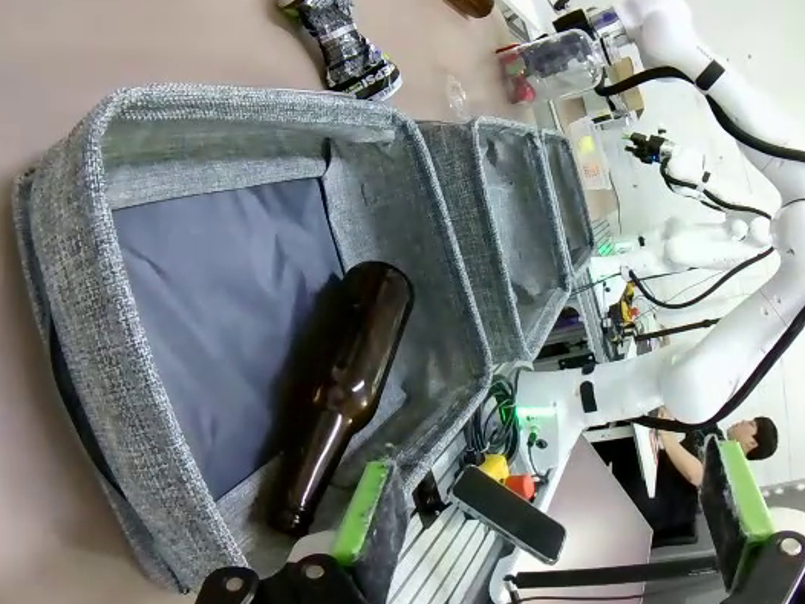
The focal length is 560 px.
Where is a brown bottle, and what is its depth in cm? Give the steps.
Pixel: (328, 415)
Endpoints: (313, 388), (372, 413)
Span in pixels = sqrt((372 - 313)^2 + (413 - 388)^2) = 64 px
True span: about 4.0 cm
Depth = focal length * true span / span in pixels = 560 * 4.0 / 64 = 35.0 cm
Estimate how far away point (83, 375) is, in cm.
18.1
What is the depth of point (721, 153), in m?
3.461
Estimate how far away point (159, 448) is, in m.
0.174
